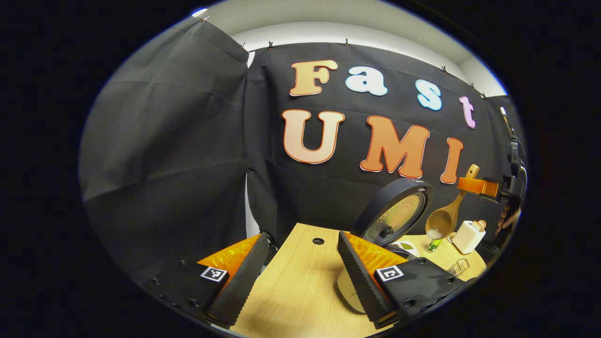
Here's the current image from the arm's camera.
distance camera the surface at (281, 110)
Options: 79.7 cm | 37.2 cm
79.7 cm
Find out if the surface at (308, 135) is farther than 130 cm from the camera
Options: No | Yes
No
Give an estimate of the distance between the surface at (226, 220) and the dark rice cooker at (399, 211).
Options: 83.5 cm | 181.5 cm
83.5 cm
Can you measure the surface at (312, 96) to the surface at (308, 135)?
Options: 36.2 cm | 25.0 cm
25.0 cm
